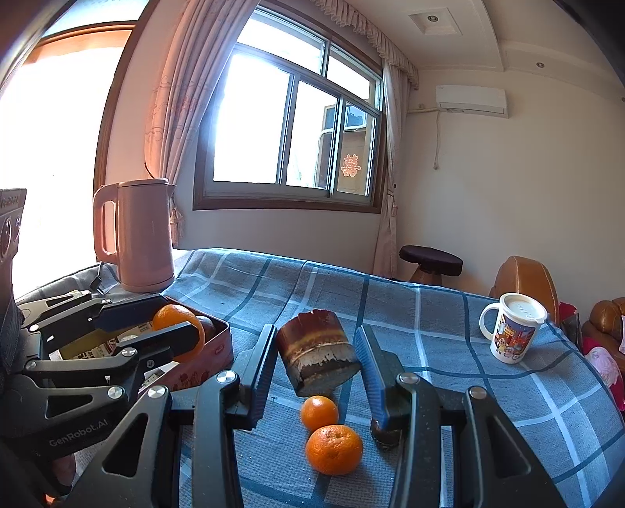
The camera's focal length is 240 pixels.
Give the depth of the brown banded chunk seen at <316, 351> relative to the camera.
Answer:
0.09 metres.
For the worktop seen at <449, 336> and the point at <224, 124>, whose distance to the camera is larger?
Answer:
The point at <224, 124>.
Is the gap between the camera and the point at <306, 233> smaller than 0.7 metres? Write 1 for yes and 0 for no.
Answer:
0
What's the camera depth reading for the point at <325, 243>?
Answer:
1.91 metres.
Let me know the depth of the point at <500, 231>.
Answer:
1.76 metres.
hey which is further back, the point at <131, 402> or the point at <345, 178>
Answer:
The point at <345, 178>.
